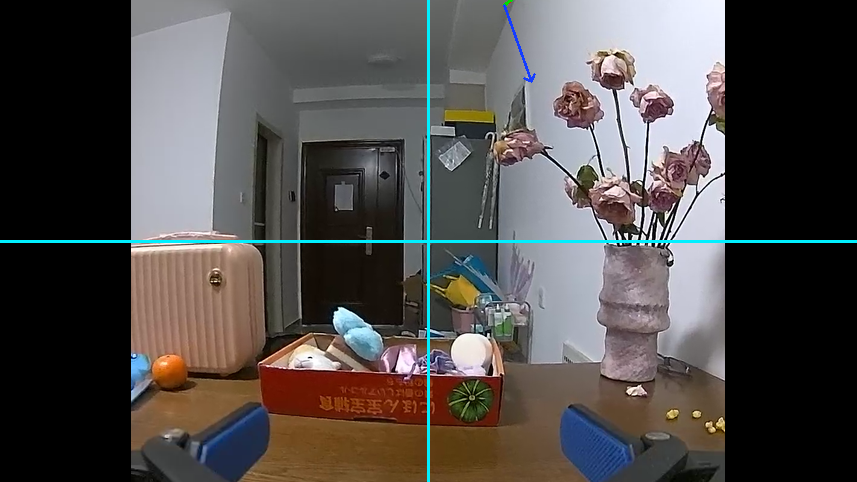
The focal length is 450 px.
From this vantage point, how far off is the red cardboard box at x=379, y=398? around 55.0 cm
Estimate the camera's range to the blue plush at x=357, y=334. around 60.7 cm
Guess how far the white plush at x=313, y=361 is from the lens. around 58.7 cm
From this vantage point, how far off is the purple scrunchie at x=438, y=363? around 60.1 cm
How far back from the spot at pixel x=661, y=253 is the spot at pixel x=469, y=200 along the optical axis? around 267.1 cm
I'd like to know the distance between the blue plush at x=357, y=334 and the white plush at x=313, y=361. around 7.3 cm
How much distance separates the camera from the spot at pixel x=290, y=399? around 56.2 cm
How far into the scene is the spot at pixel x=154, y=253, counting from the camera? around 69.2 cm
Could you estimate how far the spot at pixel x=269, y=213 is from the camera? around 430.3 cm
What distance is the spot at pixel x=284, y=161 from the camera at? around 449.6 cm
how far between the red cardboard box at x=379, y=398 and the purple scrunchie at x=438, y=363 around 9.8 cm
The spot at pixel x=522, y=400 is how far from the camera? around 64.0 cm
